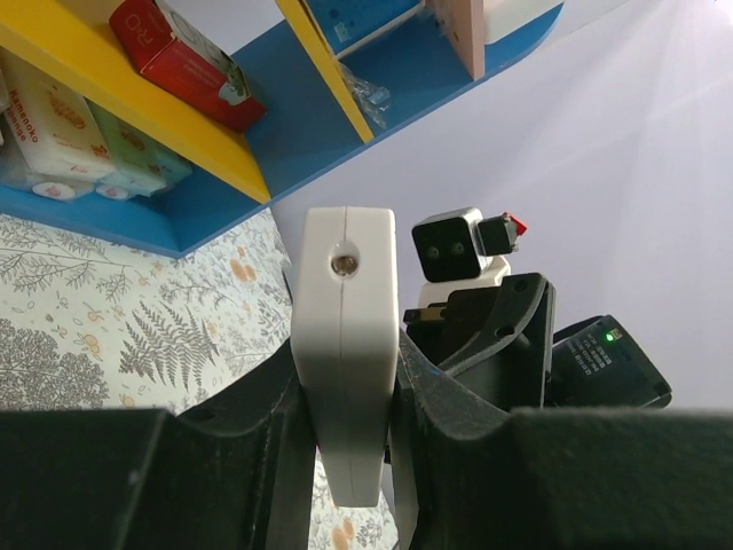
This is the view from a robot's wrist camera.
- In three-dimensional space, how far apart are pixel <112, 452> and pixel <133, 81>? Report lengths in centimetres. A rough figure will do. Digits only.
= 36
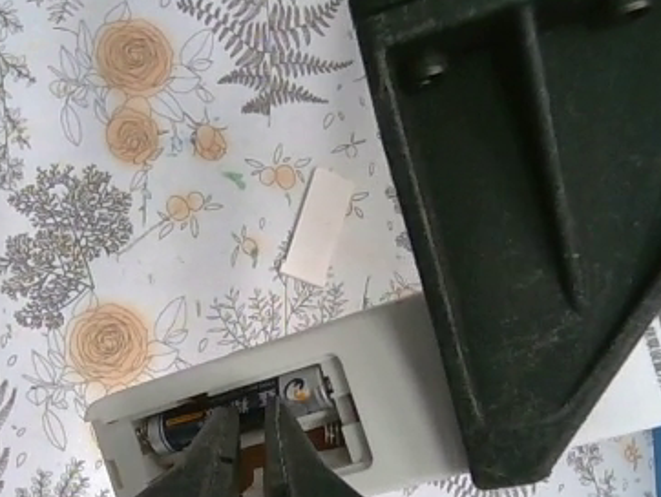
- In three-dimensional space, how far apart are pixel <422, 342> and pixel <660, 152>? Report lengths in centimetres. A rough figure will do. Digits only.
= 5
